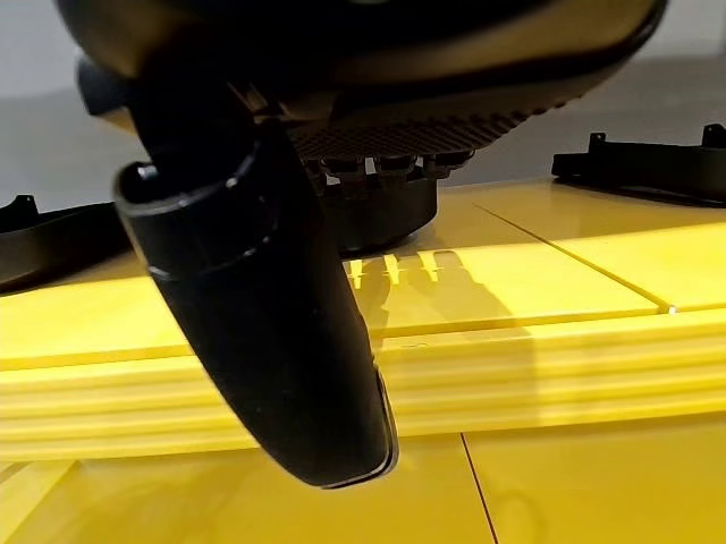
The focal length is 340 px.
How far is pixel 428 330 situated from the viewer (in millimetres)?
111

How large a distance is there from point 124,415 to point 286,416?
0.110 meters

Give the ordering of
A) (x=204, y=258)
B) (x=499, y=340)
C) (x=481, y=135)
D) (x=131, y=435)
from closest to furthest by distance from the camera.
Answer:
(x=204, y=258) < (x=481, y=135) < (x=499, y=340) < (x=131, y=435)

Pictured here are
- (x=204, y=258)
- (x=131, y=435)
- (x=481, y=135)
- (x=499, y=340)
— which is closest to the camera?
(x=204, y=258)

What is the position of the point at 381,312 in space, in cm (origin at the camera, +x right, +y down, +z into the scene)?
(0.7, 1.2, 12.5)

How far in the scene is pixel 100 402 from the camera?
0.132m

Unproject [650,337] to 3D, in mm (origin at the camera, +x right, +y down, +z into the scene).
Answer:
(89, 18, 106)

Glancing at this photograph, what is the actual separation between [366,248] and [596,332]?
0.125 meters

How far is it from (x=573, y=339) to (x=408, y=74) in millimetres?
96

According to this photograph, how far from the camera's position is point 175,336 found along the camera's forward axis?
0.426 ft

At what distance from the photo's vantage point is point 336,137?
67mm

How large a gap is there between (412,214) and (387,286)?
0.254 feet

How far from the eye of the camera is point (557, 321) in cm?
11.0

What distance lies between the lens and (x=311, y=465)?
70 mm

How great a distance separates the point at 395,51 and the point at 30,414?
0.619 ft

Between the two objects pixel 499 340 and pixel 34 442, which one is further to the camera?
pixel 34 442

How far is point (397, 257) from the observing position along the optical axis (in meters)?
0.188

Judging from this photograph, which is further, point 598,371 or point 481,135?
point 598,371

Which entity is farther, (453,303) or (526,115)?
(453,303)

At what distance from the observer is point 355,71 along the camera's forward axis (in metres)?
0.046

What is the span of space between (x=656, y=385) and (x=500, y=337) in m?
0.057

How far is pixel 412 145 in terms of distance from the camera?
75mm

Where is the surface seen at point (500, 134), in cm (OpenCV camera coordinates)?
(3.0, -3.2, 7.6)
